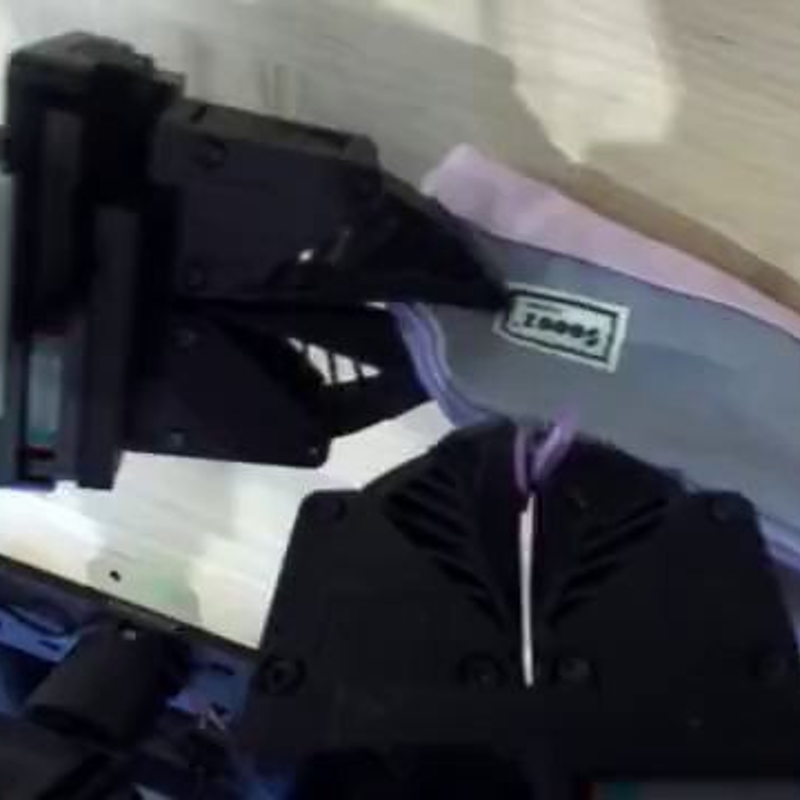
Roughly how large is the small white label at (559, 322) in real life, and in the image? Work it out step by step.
Actual size ≈ 3.5 cm
Endpoints: (509, 308), (622, 341)
Apparent size = √((622 - 509)² + (341 - 308)²) = 118 px
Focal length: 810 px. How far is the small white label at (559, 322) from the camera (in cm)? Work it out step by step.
Depth = focal length × actual size / apparent size = 810 × 3.5 / 118 = 24.0 cm
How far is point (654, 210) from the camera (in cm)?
29.3
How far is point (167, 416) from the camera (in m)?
0.210
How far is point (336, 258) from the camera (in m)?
0.207
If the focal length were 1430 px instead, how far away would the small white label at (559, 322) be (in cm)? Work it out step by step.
Depth = focal length × actual size / apparent size = 1430 × 3.5 / 118 = 42.4 cm
